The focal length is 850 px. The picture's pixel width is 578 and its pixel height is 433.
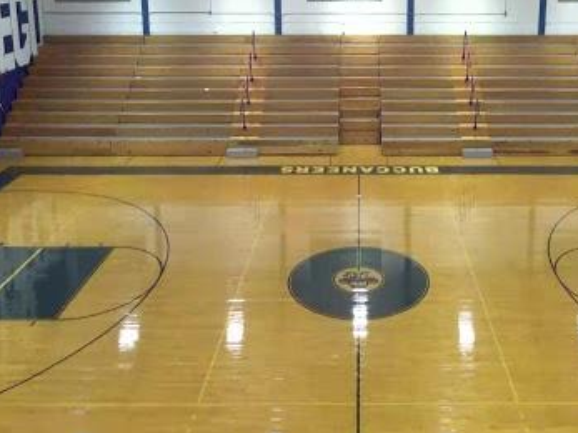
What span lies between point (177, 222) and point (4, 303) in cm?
376

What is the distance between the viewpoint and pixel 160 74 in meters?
21.2

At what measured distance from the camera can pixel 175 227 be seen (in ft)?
45.9

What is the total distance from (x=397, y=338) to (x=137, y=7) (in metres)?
15.2

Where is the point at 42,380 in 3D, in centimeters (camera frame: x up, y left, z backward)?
(-169, 253, -906)

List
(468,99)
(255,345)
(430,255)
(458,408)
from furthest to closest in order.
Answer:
(468,99), (430,255), (255,345), (458,408)

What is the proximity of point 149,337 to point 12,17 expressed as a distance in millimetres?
12807

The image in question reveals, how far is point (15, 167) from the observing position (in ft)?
60.3

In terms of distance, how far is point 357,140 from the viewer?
64.9 feet

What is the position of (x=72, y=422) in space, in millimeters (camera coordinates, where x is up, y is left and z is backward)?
(-1934, 2026, -8242)

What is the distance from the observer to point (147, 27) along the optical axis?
22401 millimetres

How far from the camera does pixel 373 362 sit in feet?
30.1

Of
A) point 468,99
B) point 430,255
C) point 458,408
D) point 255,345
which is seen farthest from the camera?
point 468,99

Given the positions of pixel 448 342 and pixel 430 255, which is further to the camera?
pixel 430 255

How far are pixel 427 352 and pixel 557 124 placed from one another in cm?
1149

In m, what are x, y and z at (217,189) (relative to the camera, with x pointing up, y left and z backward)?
(0.52, 1.34, -16.33)

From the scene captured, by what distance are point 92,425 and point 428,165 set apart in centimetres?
1120

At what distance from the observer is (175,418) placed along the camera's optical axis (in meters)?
8.23

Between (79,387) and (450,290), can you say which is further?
(450,290)

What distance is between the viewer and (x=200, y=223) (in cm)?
1412

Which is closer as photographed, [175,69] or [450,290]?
[450,290]

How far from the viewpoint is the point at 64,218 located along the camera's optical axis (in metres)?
14.6

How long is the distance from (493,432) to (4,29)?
52.2 feet
